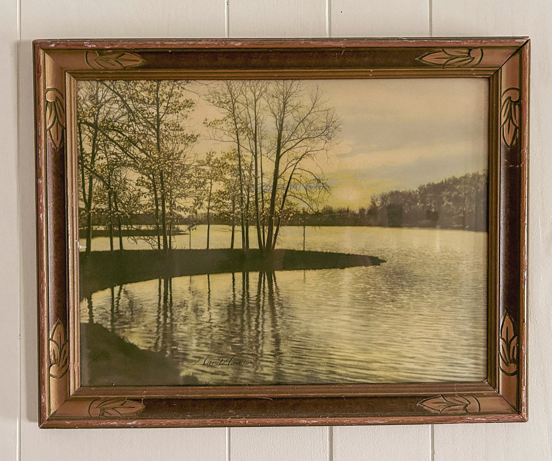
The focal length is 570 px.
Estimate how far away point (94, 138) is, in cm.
53.7
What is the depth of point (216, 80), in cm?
53.7
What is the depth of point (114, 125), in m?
0.54
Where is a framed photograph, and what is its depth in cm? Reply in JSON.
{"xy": [282, 229], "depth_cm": 54.0}
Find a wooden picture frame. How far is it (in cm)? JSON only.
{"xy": [279, 398], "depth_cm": 53.9}
